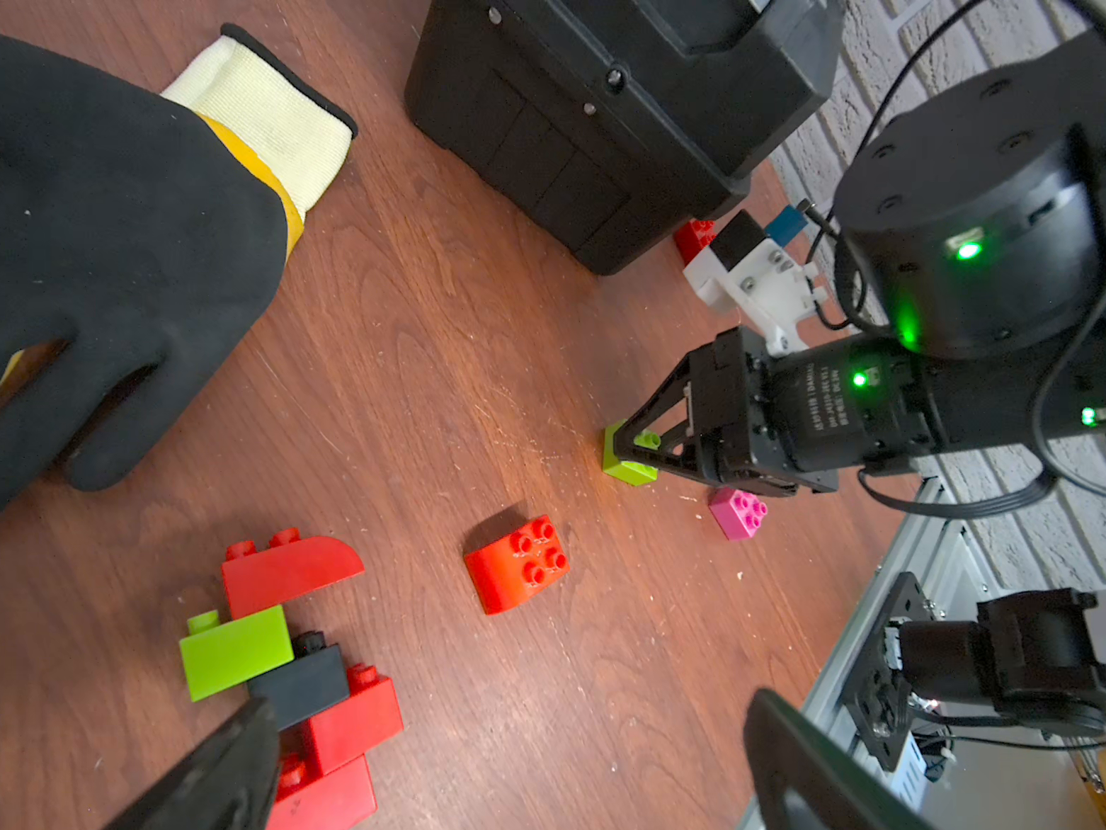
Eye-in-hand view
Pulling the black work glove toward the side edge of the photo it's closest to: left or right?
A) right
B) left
B
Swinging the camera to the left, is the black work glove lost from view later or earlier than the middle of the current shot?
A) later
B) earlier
A
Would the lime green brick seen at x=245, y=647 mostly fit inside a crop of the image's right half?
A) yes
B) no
B
